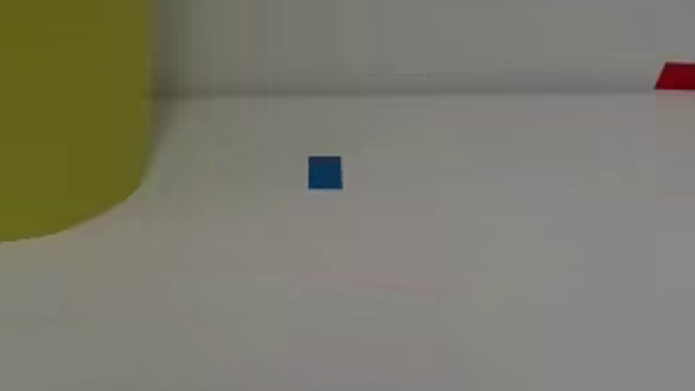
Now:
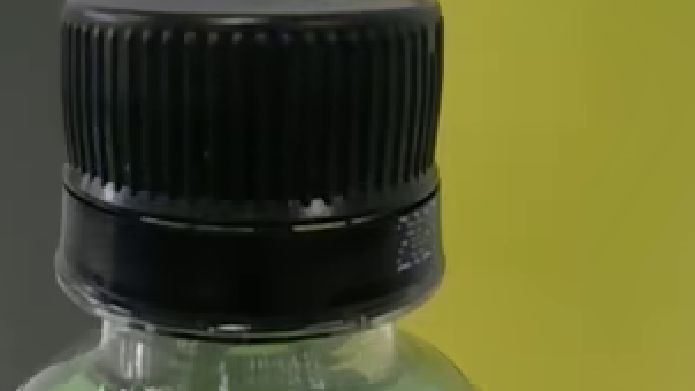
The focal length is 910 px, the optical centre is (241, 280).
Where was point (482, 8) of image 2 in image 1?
out of view
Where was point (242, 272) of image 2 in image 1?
out of view
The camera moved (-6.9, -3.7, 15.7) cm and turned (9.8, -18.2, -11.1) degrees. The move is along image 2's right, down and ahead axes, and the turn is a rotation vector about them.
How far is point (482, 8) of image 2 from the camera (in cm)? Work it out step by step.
In image 1: out of view, so can't triangulate
Depth ≈ 23.2 cm
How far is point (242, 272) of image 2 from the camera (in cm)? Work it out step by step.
In image 1: out of view, so can't triangulate
Depth ≈ 7.9 cm
